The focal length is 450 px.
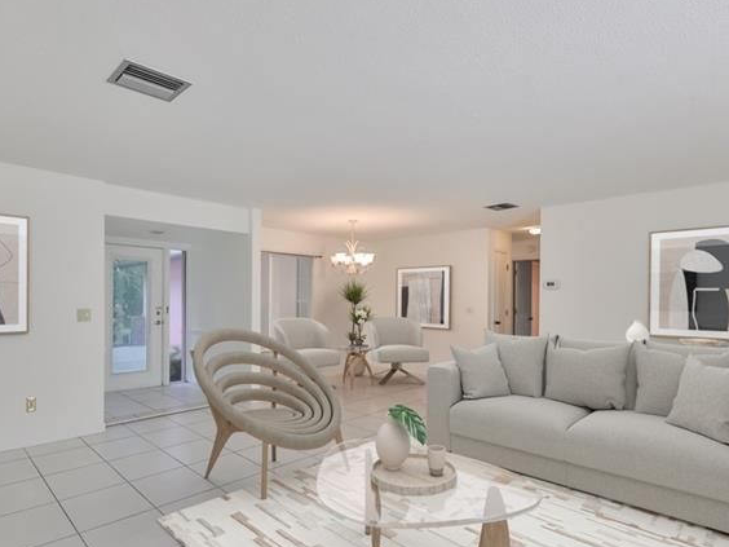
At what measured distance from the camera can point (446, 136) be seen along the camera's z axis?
3180 millimetres

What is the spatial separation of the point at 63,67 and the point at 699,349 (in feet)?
13.5

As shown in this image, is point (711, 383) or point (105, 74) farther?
point (711, 383)

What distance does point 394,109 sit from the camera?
2.67 m

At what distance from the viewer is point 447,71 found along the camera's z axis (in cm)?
230

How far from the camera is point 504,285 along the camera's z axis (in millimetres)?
7745

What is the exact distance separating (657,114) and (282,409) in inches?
112

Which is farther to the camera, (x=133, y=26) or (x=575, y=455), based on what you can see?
(x=575, y=455)

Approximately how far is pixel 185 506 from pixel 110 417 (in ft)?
7.29

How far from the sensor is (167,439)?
351 centimetres

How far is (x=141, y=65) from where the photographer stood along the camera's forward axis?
193cm

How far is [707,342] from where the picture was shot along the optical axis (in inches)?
189

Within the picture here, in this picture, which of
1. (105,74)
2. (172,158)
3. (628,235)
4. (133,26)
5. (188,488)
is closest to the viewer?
(133,26)

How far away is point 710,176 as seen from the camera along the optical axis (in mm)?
4587

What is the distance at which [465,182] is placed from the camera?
14.4 ft

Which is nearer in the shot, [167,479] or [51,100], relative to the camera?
[51,100]

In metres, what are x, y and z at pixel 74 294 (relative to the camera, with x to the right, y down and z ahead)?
(-2.53, 0.18, 3.40)

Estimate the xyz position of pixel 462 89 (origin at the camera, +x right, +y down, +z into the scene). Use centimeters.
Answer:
(42, -90, 250)

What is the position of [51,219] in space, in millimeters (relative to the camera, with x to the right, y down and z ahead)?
(-2617, -455, 3263)

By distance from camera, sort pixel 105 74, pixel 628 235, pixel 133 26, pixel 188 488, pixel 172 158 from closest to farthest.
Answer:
pixel 133 26 → pixel 105 74 → pixel 188 488 → pixel 172 158 → pixel 628 235

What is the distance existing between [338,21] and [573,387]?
2951mm

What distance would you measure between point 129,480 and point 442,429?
2.32m

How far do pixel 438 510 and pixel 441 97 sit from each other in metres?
1.99
